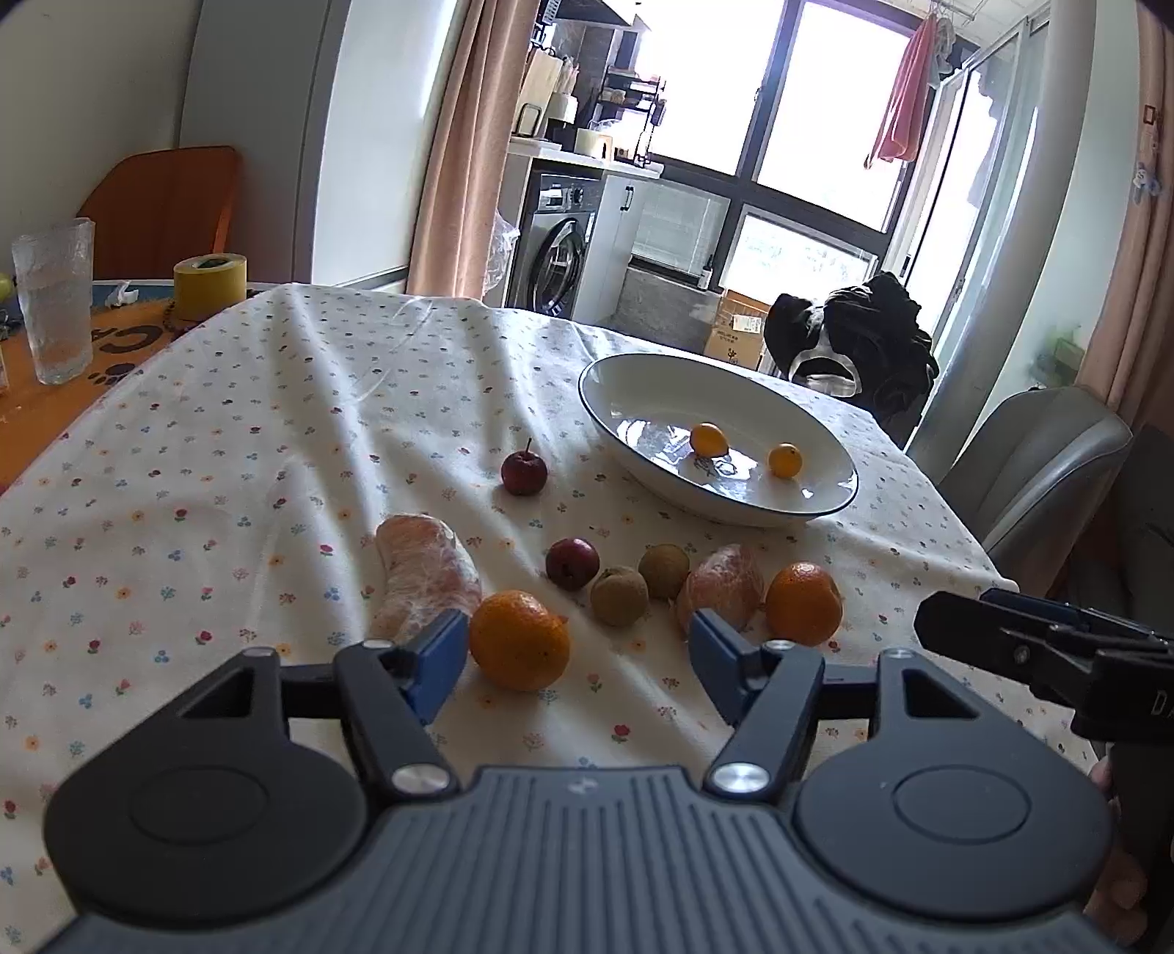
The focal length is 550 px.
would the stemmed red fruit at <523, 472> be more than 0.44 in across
yes

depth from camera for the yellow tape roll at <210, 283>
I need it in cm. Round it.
~40 cm

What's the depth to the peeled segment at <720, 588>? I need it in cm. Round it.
~24 cm

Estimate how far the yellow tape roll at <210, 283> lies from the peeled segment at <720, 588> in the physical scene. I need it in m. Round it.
~0.50 m

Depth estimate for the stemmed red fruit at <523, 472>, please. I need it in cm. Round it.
~30 cm

